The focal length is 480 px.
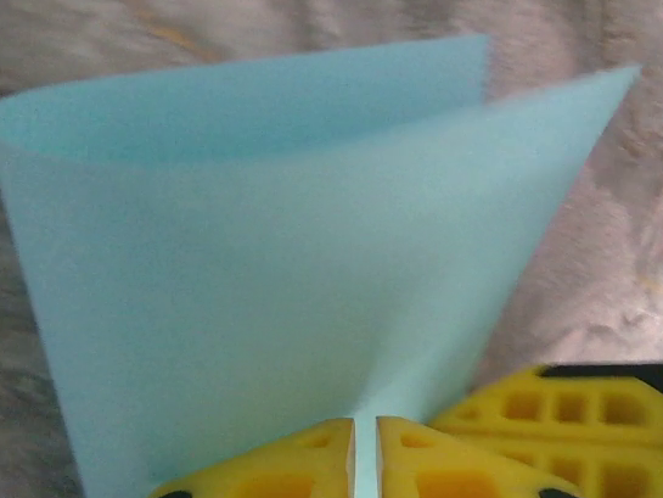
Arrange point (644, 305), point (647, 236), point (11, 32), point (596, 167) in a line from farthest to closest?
point (644, 305), point (647, 236), point (596, 167), point (11, 32)

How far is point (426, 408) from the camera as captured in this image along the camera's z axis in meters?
0.13

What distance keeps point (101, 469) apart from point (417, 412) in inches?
3.05

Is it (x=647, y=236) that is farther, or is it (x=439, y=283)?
(x=647, y=236)

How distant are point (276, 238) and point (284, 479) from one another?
0.04 m

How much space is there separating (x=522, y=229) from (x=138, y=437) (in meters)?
0.10

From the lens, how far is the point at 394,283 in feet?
0.32

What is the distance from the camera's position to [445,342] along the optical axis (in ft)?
0.40

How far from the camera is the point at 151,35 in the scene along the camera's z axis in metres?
0.06

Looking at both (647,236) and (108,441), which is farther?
(647,236)

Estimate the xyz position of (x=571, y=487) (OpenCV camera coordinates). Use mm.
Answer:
(32, 32, 61)

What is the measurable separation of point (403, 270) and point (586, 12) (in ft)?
0.29

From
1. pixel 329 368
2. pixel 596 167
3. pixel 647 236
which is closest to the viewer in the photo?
pixel 329 368

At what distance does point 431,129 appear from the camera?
93mm

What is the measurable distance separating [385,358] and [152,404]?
0.163 feet

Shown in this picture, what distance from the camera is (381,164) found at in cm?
8.6

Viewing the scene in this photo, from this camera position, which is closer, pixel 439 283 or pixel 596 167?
pixel 439 283

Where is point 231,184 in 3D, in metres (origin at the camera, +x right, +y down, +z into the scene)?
(-0.015, -0.010, 0.072)

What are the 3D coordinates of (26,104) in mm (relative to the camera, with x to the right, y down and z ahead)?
(-34, -16, 55)

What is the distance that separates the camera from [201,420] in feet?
0.26

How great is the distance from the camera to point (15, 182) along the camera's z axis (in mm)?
56

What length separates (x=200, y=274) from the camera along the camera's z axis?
0.07 metres

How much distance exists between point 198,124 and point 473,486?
0.07m
